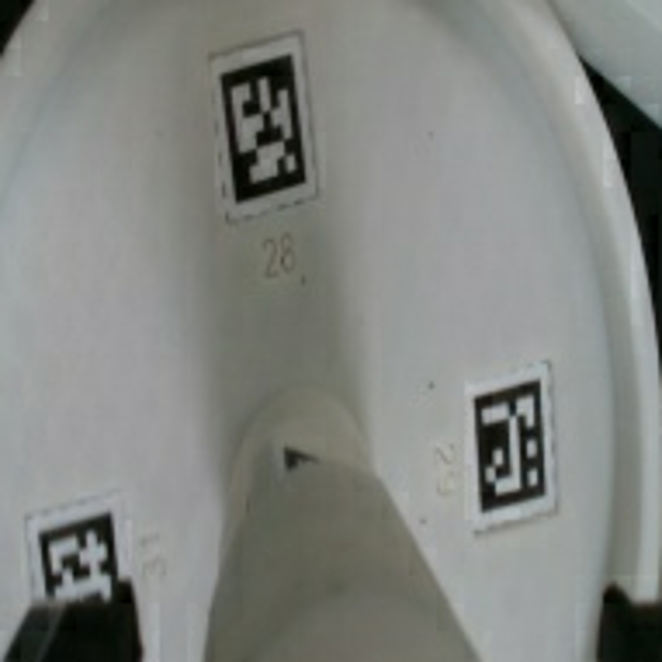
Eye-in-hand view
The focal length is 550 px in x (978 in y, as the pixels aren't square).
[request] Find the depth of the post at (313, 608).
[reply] 2.7 inches.
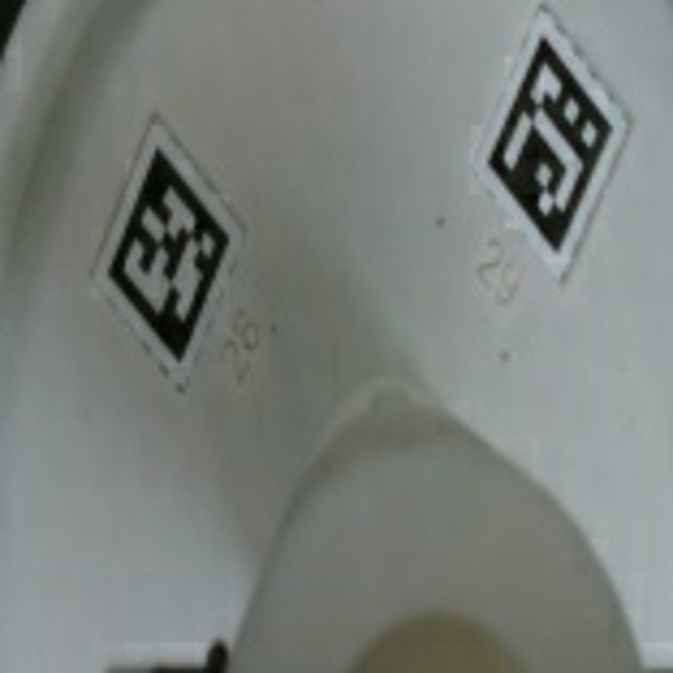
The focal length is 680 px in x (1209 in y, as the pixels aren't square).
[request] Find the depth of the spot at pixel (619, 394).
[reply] 6.0 inches.
